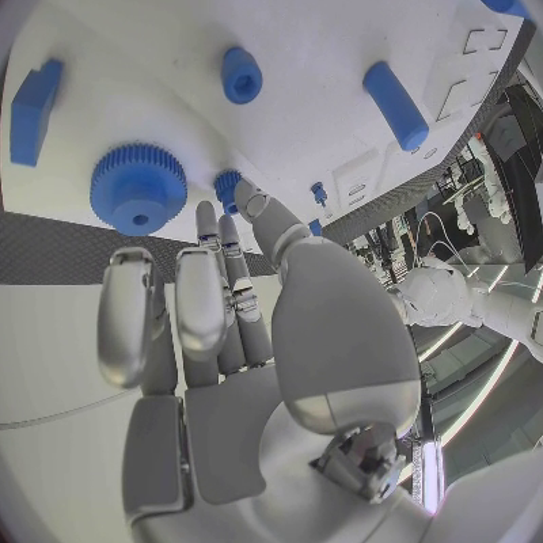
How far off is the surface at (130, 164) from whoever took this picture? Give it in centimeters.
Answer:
6.8
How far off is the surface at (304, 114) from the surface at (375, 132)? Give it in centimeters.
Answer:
9.1
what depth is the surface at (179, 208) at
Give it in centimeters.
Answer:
11.4
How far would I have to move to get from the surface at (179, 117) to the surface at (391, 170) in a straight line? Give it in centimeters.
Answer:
25.1
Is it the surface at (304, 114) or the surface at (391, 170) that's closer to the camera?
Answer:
surface at (304, 114)
